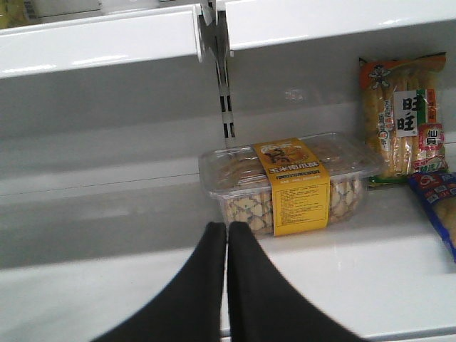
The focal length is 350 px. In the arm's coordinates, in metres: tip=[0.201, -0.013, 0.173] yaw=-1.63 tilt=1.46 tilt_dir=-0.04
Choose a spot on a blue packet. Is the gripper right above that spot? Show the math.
Blue packet: pixel (437, 206)
Where the gripper would land: below the picture
Offset right in the picture ≈ 0.247 m
Offset up in the picture ≈ 0.284 m
Picture right, in the arm's axes = (cos(yaw), sin(yaw)) = (cos(-1.63), sin(-1.63)) = (-0.059, -0.998)
Picture up, in the arm's axes = (-sin(yaw), cos(yaw)) = (0.998, -0.059)
Move = offset right · picture right + offset up · picture up = 0.247 · (-0.059, -0.998) + 0.284 · (0.998, -0.059) = (0.269, -0.263) m
Target = tip + move = (0.201, -0.013) + (0.269, -0.263) = (0.470, -0.276) m
Length of the move = √(0.269² + (-0.263)²) = 0.376 m
Lined up (within 0.02 m)? 0.376 ≥ 0.02, so no
